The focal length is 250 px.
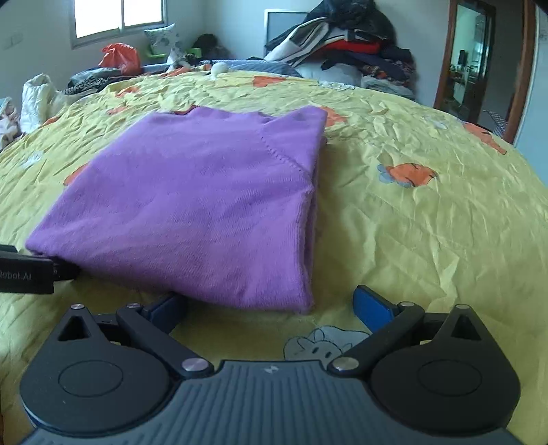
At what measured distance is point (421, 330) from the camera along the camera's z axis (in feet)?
0.259

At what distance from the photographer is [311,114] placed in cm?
26.4

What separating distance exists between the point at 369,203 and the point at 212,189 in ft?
0.422

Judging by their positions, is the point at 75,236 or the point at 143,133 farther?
the point at 143,133

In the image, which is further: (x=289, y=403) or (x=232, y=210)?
(x=232, y=210)

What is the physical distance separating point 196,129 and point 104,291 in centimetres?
19.4

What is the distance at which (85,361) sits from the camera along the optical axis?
4.7 centimetres

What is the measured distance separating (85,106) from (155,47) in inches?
78.02

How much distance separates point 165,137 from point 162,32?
2586 mm

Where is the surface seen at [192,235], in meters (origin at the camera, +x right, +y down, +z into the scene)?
(-0.048, 0.002, 0.147)

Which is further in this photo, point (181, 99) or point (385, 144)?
point (181, 99)

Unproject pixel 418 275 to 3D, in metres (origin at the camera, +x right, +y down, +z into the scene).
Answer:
(0.098, 0.029, 0.154)

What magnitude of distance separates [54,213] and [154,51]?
2.587 metres

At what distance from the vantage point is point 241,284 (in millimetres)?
125

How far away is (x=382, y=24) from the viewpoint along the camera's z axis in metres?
1.337

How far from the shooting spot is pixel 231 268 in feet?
0.431

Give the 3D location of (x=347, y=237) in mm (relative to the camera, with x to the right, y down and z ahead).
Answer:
(53, 4, 180)

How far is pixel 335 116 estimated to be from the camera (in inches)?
15.24

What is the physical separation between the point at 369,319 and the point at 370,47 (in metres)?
2.005

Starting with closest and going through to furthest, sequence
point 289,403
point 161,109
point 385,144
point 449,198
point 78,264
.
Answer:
point 289,403
point 78,264
point 449,198
point 385,144
point 161,109

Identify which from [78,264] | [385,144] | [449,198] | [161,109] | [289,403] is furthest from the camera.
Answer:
[161,109]

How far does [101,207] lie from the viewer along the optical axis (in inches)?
6.63

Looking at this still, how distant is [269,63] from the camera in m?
0.901
